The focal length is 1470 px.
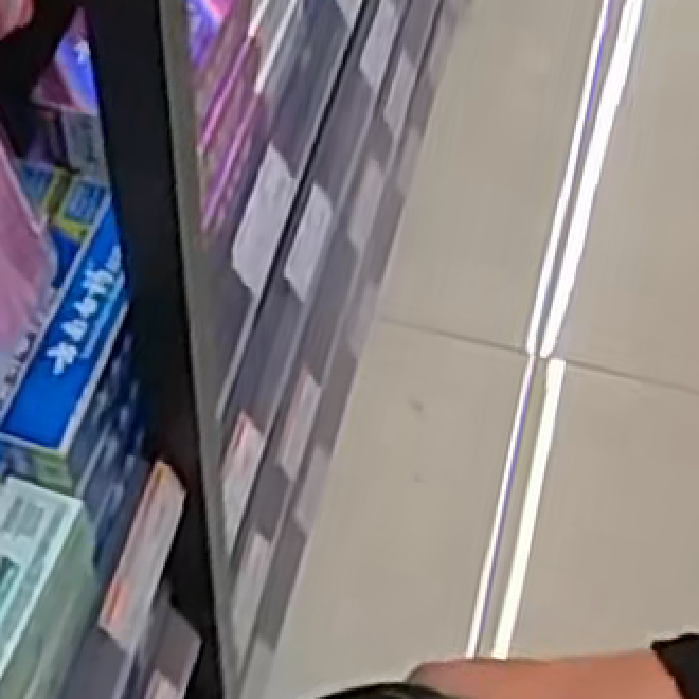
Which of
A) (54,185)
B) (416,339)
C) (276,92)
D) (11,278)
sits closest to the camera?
(11,278)

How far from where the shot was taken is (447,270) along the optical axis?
7.920 feet

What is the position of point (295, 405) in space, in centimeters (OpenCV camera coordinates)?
(-4.7, 4.7, 126.3)

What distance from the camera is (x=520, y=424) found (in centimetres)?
173.7

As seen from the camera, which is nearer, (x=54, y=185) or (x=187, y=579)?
(x=54, y=185)

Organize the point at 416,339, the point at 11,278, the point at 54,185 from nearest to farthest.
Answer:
the point at 11,278, the point at 54,185, the point at 416,339

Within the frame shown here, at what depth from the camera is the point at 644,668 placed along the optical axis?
45.3 cm

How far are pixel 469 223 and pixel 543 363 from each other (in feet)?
2.345

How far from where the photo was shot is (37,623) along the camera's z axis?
66.3 centimetres

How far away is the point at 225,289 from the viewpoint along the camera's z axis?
86.1 cm

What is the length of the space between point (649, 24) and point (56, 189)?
1477 millimetres

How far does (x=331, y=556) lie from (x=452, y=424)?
0.697ft

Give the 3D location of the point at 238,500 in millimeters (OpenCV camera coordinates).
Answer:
(-81, 109, 1075)

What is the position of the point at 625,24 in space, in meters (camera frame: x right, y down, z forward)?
(0.395, -0.466, 2.109)

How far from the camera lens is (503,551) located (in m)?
1.765

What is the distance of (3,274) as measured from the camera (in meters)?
0.562

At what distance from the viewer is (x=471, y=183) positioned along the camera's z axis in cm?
237.7

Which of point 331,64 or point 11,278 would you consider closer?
point 11,278

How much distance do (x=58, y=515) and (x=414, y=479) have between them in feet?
3.689

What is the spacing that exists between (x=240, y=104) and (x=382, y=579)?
1.044 metres

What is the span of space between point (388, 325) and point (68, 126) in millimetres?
1023

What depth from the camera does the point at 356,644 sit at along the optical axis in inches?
69.86
